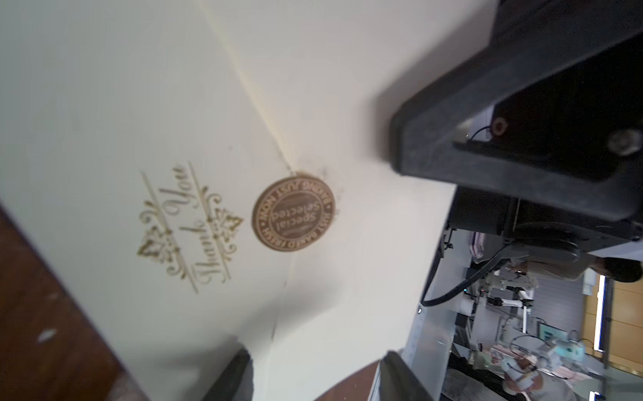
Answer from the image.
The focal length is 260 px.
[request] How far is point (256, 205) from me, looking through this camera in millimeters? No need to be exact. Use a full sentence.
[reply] From the lens, point (256, 205) is about 74 mm away.
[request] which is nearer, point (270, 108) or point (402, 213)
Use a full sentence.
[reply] Out of point (270, 108) and point (402, 213), closest to the camera is point (270, 108).
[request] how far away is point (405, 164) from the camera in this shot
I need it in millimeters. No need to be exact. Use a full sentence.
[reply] The estimated depth of point (405, 164) from the camera is 69 mm.
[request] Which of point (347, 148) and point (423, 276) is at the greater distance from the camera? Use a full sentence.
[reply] For point (347, 148) versus point (423, 276), the deeper object is point (423, 276).
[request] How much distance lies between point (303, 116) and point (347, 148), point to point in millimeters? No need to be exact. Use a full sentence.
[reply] Point (303, 116) and point (347, 148) are 16 mm apart.
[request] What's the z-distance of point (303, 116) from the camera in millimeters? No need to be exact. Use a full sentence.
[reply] The distance from the camera to point (303, 116) is 67 mm.
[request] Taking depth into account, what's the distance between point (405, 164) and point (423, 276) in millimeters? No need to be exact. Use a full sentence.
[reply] The distance from point (405, 164) to point (423, 276) is 83 mm.
